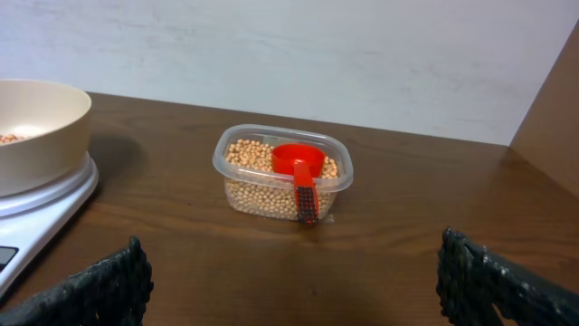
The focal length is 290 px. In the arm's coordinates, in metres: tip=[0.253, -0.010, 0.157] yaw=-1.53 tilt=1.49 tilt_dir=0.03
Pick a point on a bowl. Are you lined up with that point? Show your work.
Bowl: pixel (45, 107)
Where the gripper would land if lowered vertically: below the image
Gap right in the image ≈ -0.281 m
Gap up in the image ≈ 0.264 m
Image right, in the arm's axes = (cos(yaw), sin(yaw)) = (cos(-1.53), sin(-1.53)) = (0.041, -0.999)
Image up, in the arm's axes = (-sin(yaw), cos(yaw)) = (0.999, 0.041)
Move = gap right × image right + gap up × image up = -0.281 × (0.041, -0.999) + 0.264 × (0.999, 0.041) = (0.252, 0.292) m
New position = tip + move = (0.253, -0.010) + (0.252, 0.292) = (0.505, 0.282) m
Length of the move = √(0.252² + 0.292²) = 0.386 m
Lined up (within 0.02 m)? 0.386 ≥ 0.02, so no
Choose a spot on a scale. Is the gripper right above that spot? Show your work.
Scale: pixel (37, 209)
Where the gripper would land if lowered vertically: below the image
Gap right in the image ≈ -0.227 m
Gap up in the image ≈ 0.154 m
Image right, in the arm's axes = (cos(yaw), sin(yaw)) = (cos(-1.53), sin(-1.53)) = (0.041, -0.999)
Image up, in the arm's axes = (-sin(yaw), cos(yaw)) = (0.999, 0.041)
Move = gap right × image right + gap up × image up = -0.227 × (0.041, -0.999) + 0.154 × (0.999, 0.041) = (0.145, 0.233) m
New position = tip + move = (0.253, -0.010) + (0.145, 0.233) = (0.398, 0.223) m
Length of the move = √(0.145² + 0.233²) = 0.274 m
Lined up (within 0.02 m)? 0.274 ≥ 0.02, so no
